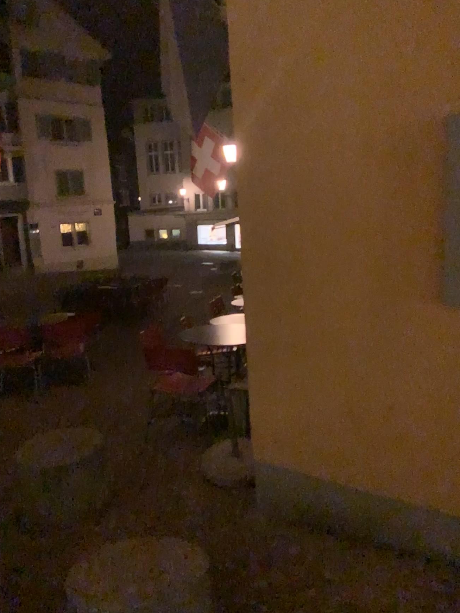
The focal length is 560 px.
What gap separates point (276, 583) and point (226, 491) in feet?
3.25

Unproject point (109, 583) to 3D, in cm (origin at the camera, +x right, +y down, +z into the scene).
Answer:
(-40, 92, 188)

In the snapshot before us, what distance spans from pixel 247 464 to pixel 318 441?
88 centimetres

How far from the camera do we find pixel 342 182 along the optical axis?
2325 mm

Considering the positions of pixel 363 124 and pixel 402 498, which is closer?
pixel 363 124

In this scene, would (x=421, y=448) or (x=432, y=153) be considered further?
(x=421, y=448)

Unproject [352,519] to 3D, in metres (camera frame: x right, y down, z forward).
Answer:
(0.57, 0.99, 2.61)

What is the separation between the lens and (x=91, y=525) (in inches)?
120

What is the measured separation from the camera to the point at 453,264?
2.12 meters

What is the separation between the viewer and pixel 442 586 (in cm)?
226

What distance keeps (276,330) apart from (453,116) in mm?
1179

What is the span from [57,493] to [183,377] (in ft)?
4.06

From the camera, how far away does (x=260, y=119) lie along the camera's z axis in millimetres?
2489

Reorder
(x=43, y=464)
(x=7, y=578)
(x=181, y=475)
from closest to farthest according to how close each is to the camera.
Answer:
(x=7, y=578) → (x=43, y=464) → (x=181, y=475)

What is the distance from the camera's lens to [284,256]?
2555 millimetres

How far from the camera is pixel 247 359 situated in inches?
112

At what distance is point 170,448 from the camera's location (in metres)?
4.21

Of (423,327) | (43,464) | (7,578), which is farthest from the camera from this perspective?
(43,464)

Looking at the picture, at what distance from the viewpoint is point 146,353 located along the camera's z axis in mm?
3990

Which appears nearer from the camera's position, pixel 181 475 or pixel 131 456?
pixel 181 475

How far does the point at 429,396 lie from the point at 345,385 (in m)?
0.37

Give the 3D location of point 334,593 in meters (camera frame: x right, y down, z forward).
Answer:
(0.42, 1.17, 2.31)

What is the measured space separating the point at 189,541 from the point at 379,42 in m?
2.45
